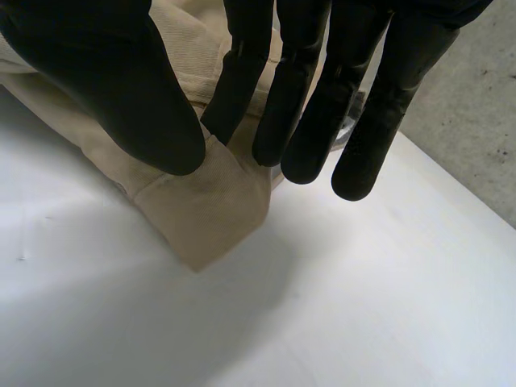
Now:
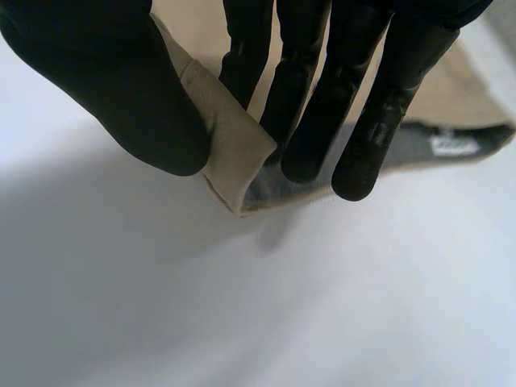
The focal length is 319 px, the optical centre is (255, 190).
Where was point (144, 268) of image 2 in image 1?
out of view
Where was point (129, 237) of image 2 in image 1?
out of view
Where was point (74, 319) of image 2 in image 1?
out of view
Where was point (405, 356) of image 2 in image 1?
out of view
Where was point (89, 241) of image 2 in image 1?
out of view
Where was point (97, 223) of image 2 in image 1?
out of view
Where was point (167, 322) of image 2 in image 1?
out of view
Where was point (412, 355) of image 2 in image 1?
out of view
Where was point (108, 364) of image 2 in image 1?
out of view
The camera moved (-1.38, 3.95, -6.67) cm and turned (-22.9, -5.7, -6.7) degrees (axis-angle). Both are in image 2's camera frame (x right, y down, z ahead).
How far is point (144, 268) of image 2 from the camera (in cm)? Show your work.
Same point in image 1: out of view, so can't triangulate
Depth by eye ≈ 14.6 cm
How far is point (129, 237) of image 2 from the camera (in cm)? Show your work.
Same point in image 1: out of view, so can't triangulate
Depth by eye ≈ 14.8 cm
